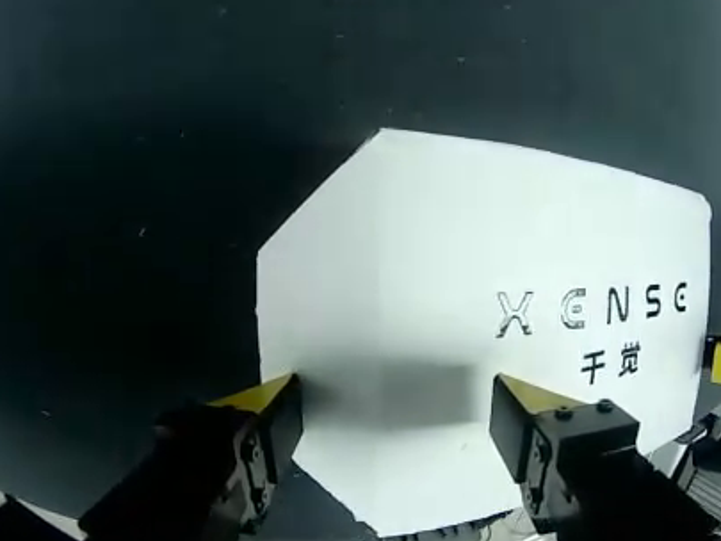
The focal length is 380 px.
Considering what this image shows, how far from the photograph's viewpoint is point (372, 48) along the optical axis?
5.60 inches

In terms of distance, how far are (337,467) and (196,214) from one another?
4.38 inches

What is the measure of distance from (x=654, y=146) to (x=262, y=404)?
0.257 m

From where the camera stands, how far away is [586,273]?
12.8 cm

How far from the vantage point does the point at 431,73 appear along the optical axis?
14.8 cm

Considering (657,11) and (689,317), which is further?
(657,11)

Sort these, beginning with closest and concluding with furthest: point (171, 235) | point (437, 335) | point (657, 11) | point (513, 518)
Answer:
point (437, 335)
point (171, 235)
point (657, 11)
point (513, 518)

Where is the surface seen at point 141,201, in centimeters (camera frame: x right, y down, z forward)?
(-9.1, -2.7, 13.4)

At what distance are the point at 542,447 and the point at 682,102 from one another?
27.8 cm

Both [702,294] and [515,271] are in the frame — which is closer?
[515,271]

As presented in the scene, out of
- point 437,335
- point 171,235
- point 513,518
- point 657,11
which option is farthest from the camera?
point 513,518

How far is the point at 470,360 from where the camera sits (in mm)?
121

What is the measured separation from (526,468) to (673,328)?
0.137m

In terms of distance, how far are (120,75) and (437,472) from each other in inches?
8.21

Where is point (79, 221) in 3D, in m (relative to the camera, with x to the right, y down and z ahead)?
(-0.124, -0.019, 0.129)

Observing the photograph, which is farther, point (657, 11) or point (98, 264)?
point (657, 11)

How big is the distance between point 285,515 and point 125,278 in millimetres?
140

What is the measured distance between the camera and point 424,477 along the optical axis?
123 millimetres

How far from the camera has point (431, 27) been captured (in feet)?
0.475

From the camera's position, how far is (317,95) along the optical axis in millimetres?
141

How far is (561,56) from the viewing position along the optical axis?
15.8 cm

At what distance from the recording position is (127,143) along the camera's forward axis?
0.425ft

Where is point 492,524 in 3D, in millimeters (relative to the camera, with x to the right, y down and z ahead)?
(483, 1006, 1157)
